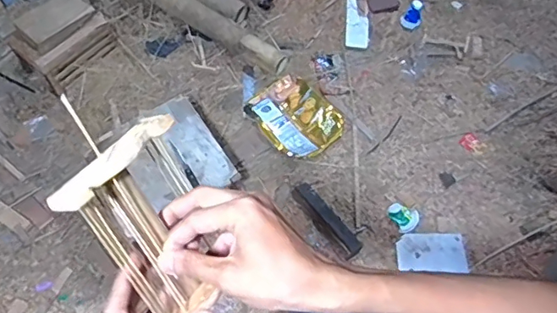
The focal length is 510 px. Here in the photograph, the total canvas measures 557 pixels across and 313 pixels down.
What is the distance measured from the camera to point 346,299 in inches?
13.68

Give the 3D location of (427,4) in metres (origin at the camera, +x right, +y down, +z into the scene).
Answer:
(0.498, -0.509, 1.695)

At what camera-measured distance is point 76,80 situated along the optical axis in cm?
150.2

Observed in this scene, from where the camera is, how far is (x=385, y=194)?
1.385 m

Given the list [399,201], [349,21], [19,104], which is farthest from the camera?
[349,21]

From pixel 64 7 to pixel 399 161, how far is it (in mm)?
1051

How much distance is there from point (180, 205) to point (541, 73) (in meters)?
1.529

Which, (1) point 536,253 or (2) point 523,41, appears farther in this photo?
(2) point 523,41

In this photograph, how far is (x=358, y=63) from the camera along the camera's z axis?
5.233 feet

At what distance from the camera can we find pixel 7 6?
63.96 inches

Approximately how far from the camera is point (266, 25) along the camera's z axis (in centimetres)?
164.4

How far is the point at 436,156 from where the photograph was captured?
1451 millimetres

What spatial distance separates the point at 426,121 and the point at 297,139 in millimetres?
391

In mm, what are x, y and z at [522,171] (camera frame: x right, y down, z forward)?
(679, 41, 1407)

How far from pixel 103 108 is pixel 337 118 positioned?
70.0 cm

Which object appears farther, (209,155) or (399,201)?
(399,201)

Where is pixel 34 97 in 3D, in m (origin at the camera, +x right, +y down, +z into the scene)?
(-0.733, -0.176, 1.518)

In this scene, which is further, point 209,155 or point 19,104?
point 19,104

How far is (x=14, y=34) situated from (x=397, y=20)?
1175mm

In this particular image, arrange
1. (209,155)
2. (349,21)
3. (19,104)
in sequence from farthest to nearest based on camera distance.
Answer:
1. (349,21)
2. (19,104)
3. (209,155)

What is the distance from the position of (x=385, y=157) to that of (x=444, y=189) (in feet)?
0.605

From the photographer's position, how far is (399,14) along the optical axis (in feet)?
5.517

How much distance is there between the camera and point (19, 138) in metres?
1.481
